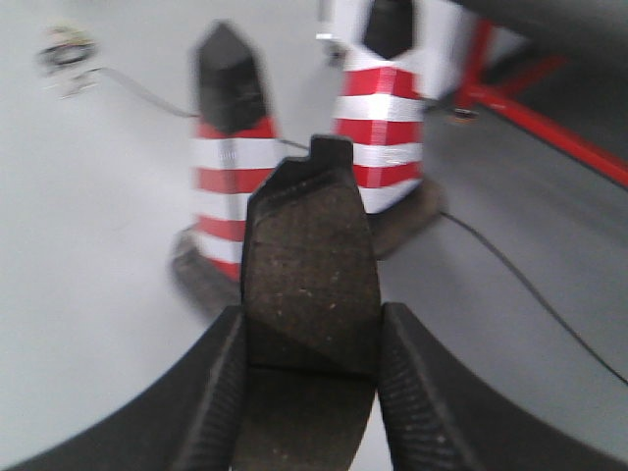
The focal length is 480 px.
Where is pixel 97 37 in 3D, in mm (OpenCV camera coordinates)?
(-901, -762, 2039)

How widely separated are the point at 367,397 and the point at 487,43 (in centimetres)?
158.4

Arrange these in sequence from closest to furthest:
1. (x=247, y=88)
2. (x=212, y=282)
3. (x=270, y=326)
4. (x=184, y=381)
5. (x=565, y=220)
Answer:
1. (x=184, y=381)
2. (x=270, y=326)
3. (x=247, y=88)
4. (x=212, y=282)
5. (x=565, y=220)

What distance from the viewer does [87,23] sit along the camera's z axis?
211.5 cm

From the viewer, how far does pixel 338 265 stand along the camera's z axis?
119 millimetres

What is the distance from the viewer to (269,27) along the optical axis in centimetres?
212.0

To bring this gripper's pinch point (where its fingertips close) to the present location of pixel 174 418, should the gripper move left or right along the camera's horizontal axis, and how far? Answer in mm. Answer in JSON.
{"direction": "left", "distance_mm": 20}

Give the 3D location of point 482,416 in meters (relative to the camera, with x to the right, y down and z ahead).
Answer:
(0.025, 0.030, 0.073)

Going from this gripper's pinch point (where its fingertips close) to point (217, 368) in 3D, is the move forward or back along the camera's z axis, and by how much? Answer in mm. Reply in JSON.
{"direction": "back", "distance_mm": 42}

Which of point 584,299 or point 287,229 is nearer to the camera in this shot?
point 287,229

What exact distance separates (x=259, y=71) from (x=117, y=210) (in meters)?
0.713

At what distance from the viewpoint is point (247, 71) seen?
0.841m

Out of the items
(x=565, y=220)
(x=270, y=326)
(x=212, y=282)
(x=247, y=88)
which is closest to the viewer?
(x=270, y=326)

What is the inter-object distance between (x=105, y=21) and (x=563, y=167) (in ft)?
6.324

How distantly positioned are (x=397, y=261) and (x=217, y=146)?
742mm

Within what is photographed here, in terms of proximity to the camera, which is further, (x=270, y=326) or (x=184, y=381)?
(x=270, y=326)

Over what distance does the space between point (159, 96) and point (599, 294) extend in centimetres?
153.6

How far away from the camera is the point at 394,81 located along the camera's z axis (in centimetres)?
106.7

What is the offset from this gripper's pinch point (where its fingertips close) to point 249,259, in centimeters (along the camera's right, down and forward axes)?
(-1.9, -1.8, 2.3)

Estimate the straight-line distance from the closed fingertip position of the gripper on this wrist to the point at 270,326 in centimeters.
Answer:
2.2

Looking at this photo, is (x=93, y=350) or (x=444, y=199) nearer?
(x=93, y=350)

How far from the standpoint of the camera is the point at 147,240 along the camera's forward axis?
4.173 ft

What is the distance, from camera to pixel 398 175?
4.179 ft

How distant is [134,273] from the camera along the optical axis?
1.203 meters

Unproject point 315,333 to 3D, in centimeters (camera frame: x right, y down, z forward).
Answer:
(0.1, 3.2, 13.7)

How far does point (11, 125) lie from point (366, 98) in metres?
1.275

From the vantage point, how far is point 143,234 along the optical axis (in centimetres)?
128.7
